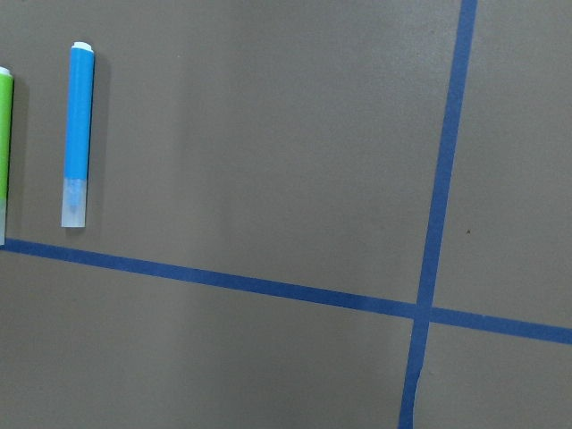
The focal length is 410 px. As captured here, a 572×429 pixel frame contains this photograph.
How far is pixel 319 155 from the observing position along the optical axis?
0.28 meters

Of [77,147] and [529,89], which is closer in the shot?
[529,89]

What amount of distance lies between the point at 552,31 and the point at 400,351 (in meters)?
0.23

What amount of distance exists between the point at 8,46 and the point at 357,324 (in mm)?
335

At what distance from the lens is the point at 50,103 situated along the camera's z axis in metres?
0.31

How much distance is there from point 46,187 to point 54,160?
0.02m

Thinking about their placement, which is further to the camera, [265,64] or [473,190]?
[265,64]

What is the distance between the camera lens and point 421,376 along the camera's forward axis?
0.891 feet

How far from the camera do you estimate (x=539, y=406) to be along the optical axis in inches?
10.29

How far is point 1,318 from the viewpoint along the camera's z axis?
0.32 meters

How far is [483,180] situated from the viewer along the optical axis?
0.27 meters

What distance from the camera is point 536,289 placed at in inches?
10.31

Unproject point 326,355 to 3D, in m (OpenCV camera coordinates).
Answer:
(0.028, 0.097, 0.281)

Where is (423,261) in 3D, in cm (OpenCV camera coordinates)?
(9.0, 3.2, 27.2)

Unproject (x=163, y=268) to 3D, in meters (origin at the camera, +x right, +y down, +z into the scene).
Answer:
(-0.089, 0.040, 0.298)

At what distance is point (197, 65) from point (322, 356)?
22.2 centimetres

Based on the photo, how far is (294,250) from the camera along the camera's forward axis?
284mm

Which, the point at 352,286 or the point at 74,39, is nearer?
the point at 352,286

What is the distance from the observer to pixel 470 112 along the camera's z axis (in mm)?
268

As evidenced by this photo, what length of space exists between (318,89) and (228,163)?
8.0 cm

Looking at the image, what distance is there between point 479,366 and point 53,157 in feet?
1.10
